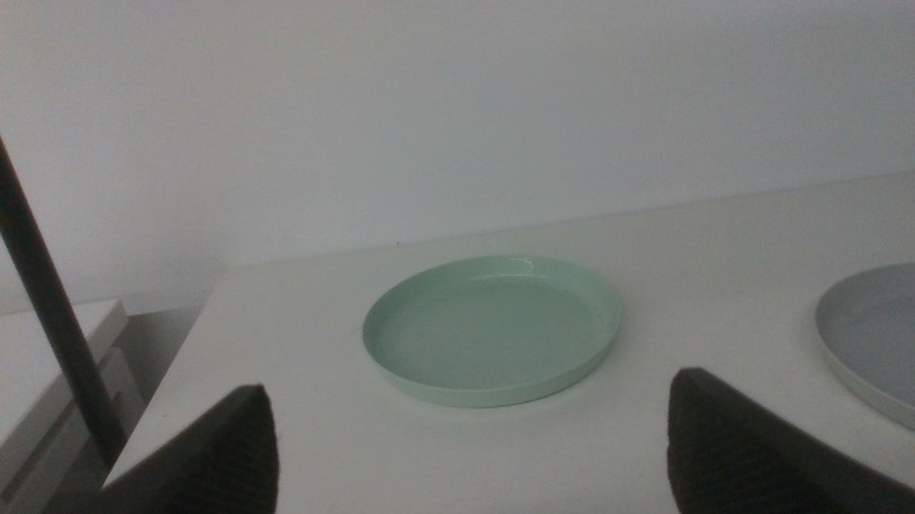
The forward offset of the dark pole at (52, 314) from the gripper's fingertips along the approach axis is 25.2 cm.
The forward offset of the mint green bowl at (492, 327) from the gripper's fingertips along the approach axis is 31.8 cm.
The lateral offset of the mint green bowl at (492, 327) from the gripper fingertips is 2.2 cm right.
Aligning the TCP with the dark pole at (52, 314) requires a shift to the left.
